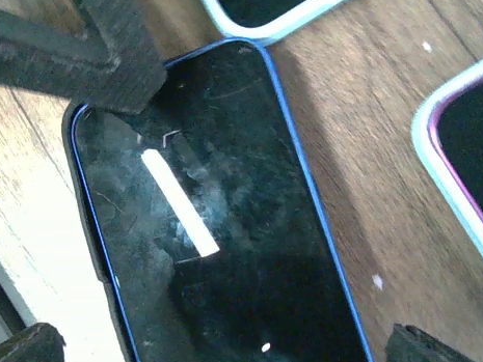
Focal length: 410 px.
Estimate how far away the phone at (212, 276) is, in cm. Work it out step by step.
Real size ≈ 7.3 cm
Endpoints: (114, 309), (331, 238)
Size in the image = √((331 - 114)² + (309 - 238)²) = 228 px
Depth = focal length · real size / size in the image = 410 · 7.3 / 228 = 13.1 cm
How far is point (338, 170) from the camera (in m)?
0.136
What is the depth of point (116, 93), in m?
0.106
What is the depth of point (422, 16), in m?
0.130
